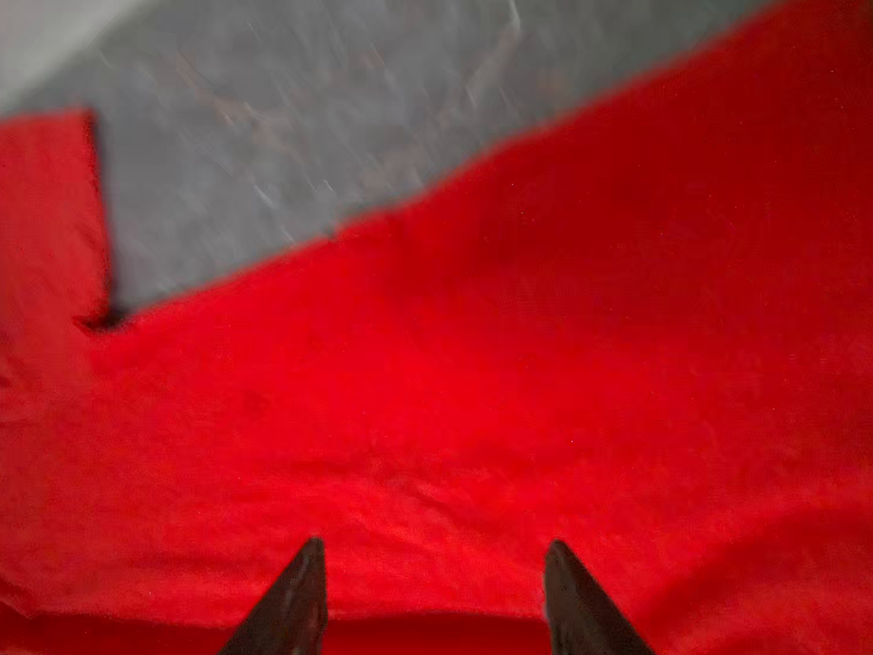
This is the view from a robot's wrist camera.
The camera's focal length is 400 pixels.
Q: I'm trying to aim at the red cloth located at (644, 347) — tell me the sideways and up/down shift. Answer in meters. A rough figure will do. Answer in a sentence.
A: I'd say 0.08 m to the right and 0.02 m up.
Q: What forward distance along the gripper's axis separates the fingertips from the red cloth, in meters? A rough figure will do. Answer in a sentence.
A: That'd be 0.07 m.
